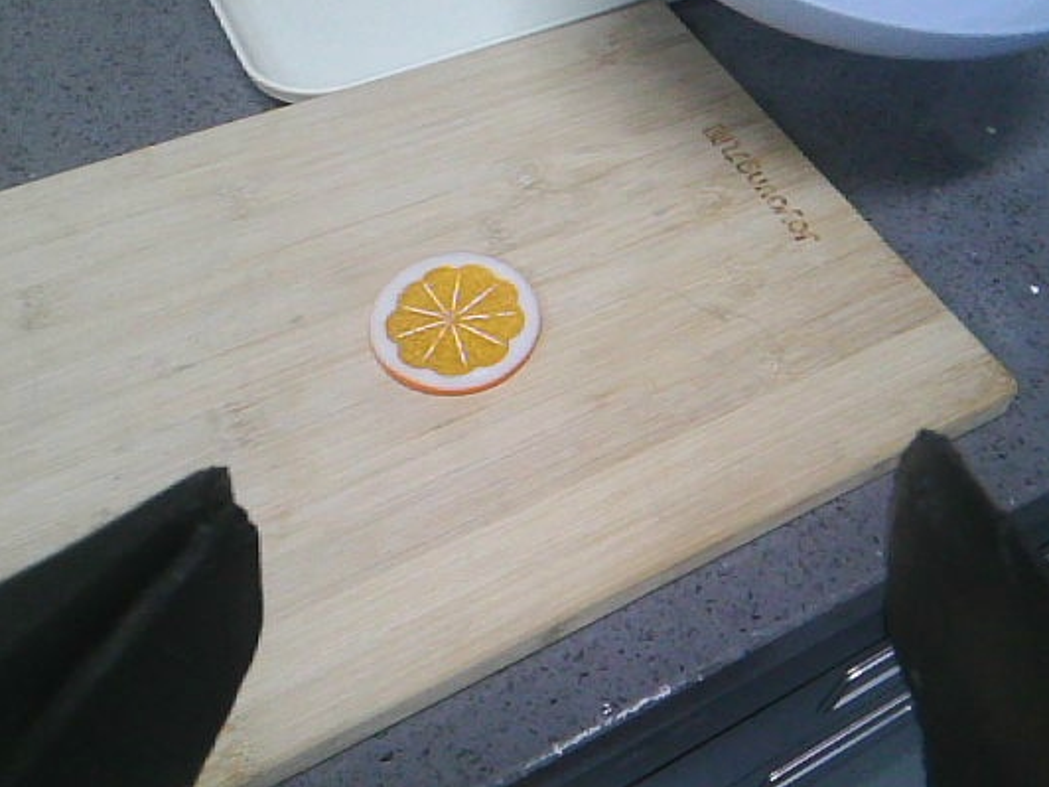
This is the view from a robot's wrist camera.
I need the width of the orange at (452, 328). Answer in centimeters.
Answer: approximately 5.7 cm
Need depth of the orange at (452, 328) from the camera. Answer in centimeters.
Answer: approximately 32.6 cm
